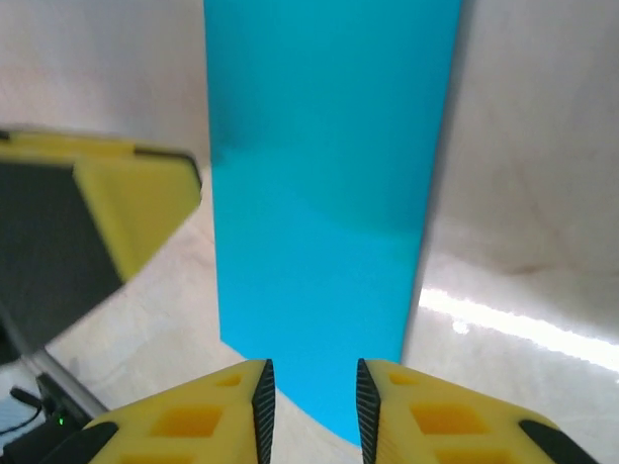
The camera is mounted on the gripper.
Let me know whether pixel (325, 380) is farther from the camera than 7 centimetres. Yes
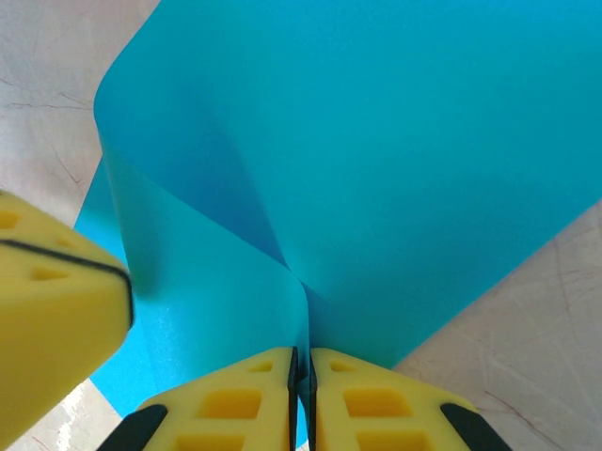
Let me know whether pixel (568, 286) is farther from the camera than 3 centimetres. Yes
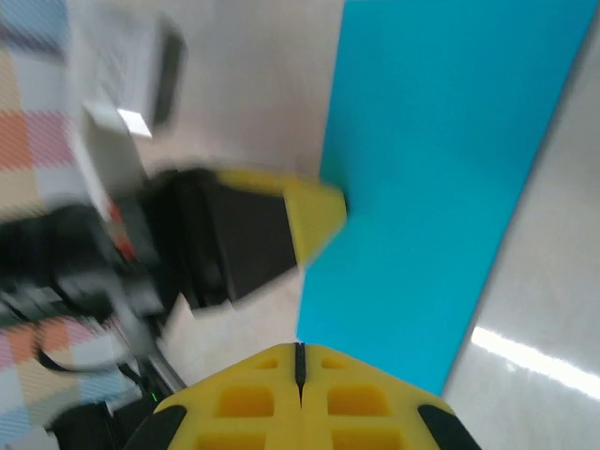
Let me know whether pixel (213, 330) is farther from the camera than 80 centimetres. No
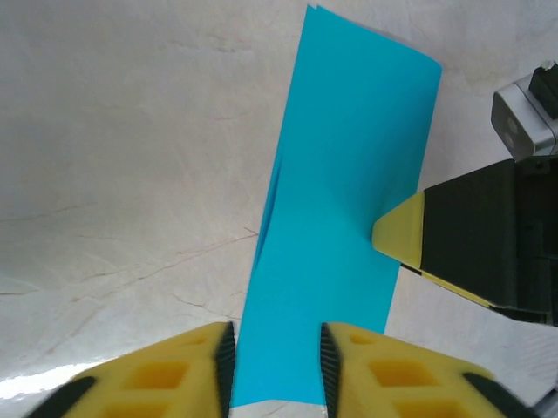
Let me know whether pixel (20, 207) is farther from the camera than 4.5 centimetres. Yes
